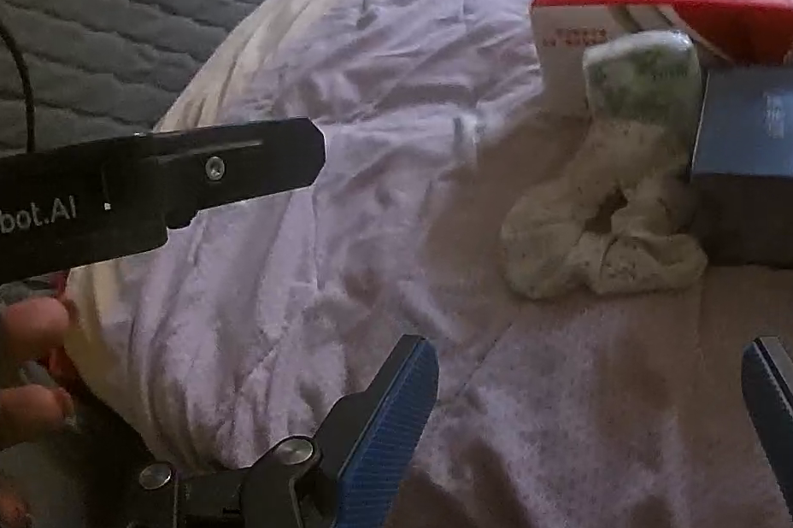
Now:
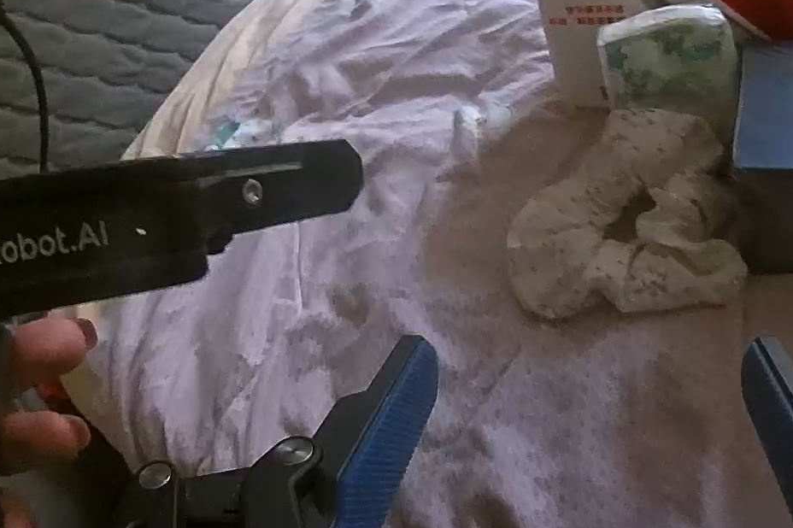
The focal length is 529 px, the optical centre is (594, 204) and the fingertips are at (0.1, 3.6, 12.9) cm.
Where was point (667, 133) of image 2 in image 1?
[640, 142]
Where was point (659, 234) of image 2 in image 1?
[631, 228]
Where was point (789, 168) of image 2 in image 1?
[741, 174]
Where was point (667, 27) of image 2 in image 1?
[642, 51]
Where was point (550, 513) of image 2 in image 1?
[533, 461]
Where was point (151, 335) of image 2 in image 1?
[173, 315]
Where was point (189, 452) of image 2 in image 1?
[209, 417]
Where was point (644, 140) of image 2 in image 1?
[620, 148]
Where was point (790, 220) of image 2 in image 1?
[743, 219]
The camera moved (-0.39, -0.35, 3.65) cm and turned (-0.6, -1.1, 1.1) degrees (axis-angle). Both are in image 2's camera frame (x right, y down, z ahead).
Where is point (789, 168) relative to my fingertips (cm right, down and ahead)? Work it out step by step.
In image 1: (741, 174)
Lens distortion: too large to triangulate
Depth by eye ≈ 16.8 cm
Right of the camera ≈ 6.5 cm
Down from the camera ≈ -1.2 cm
Offset = (right, down, depth) − fingertips = (6.5, -1.2, 16.8) − (0.1, 3.6, 12.9) = (6.4, -4.8, 3.9) cm
Between the fingers? no
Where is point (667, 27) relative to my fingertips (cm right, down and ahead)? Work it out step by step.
In image 1: (642, 51)
Lens distortion: too large to triangulate
Depth by eye ≈ 20.6 cm
Right of the camera ≈ 3.0 cm
Down from the camera ≈ -7.2 cm
Offset = (right, down, depth) − fingertips = (3.0, -7.2, 20.6) − (0.1, 3.6, 12.9) = (2.9, -10.8, 7.7) cm
Between the fingers? no
